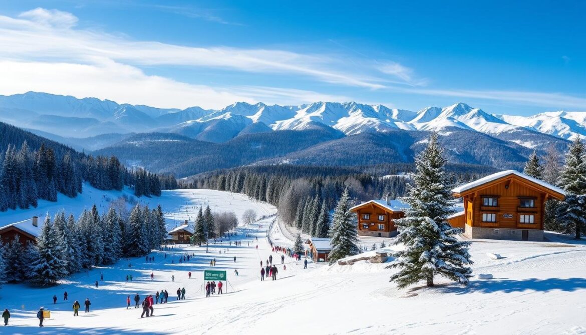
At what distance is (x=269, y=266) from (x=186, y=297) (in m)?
11.5

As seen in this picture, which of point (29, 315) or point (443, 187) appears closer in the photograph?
point (443, 187)

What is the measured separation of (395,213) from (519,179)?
30.3 meters

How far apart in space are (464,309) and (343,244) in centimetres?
2492

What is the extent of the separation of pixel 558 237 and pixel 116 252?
5125 centimetres

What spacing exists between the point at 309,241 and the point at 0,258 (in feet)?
117

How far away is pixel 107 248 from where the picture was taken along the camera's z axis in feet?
173

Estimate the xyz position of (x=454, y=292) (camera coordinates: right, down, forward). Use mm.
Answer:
(6776, 5253, 17234)

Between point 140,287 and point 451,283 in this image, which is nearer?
point 451,283

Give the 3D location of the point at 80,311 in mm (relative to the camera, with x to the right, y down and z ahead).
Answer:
(-15263, 10344, 29562)

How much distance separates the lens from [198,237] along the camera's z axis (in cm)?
7506

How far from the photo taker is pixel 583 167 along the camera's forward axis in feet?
103

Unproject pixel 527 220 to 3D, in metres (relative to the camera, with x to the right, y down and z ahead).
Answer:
(18.03, 4.08, 31.56)

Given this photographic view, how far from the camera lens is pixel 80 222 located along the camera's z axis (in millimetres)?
49250

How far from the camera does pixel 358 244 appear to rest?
53938 millimetres

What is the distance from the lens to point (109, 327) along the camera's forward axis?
2067cm

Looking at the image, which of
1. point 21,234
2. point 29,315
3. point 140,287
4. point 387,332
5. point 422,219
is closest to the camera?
point 387,332

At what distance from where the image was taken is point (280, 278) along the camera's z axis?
33875 mm

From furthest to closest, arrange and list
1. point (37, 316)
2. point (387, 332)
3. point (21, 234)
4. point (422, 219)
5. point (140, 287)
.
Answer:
point (21, 234) → point (140, 287) → point (37, 316) → point (422, 219) → point (387, 332)

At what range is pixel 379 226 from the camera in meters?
63.1

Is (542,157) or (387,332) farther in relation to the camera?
(542,157)

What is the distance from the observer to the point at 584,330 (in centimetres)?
1126

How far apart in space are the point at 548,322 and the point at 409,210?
7.23m
